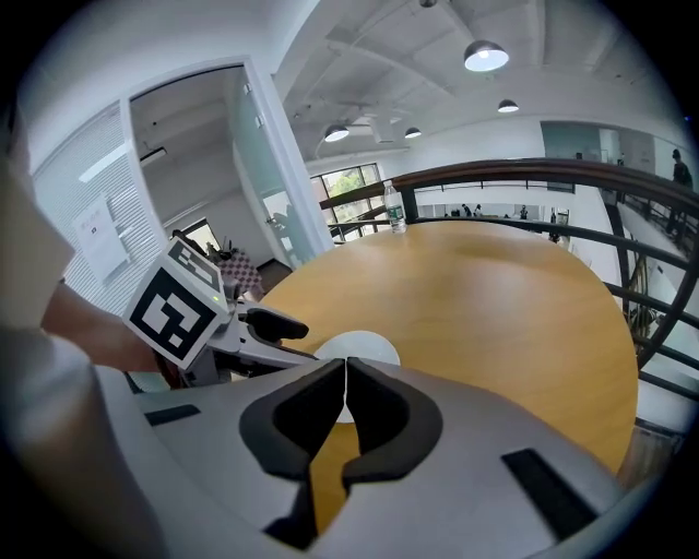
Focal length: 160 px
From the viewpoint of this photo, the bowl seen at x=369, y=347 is 262 millimetres away.
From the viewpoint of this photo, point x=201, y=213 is 2744 millimetres away.
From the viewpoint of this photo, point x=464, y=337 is 215 millimetres away.
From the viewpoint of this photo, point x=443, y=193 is 4922 millimetres away.
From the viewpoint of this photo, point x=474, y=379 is 160 millimetres away.
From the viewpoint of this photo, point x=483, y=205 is 4051 millimetres away.
